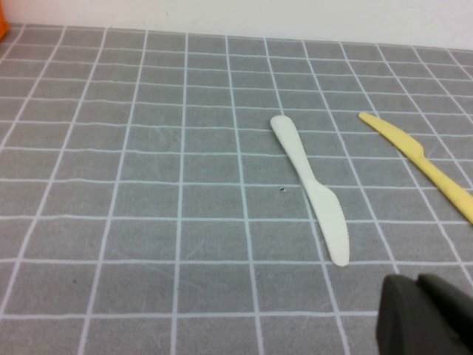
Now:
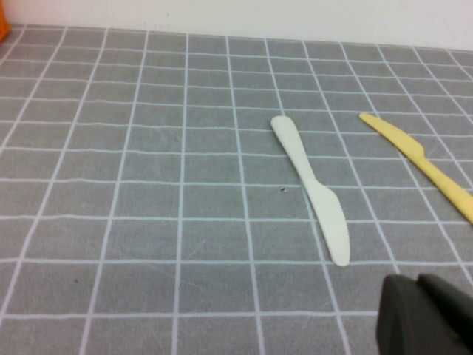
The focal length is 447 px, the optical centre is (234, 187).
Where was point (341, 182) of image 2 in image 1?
[341, 182]
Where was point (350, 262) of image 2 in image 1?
[350, 262]
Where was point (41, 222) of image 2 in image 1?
[39, 223]
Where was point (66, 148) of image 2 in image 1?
[64, 148]
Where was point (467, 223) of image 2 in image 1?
[467, 223]
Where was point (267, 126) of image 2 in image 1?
[266, 126]
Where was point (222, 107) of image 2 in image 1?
[222, 107]
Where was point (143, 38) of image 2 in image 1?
[142, 38]
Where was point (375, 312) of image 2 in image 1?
[374, 312]
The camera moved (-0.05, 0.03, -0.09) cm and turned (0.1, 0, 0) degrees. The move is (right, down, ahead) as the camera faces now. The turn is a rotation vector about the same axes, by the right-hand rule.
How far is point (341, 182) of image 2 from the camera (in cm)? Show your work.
Same point in image 1: (341, 182)
Lens distortion: small
Without the rotation = (341, 182) rotated by (-0.1, 0, 0) degrees = (341, 183)
Disparity in y = 183 - 182 = 1 px, too small to triangulate
Depth by eye ≈ 37.6 cm
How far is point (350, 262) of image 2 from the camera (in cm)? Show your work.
Same point in image 1: (350, 262)
Lens distortion: small
Without the rotation = (350, 262) rotated by (-0.1, 0, 0) degrees = (350, 263)
Disparity in y = 263 - 262 = 1 px, too small to triangulate
Depth by eye ≈ 31.4 cm
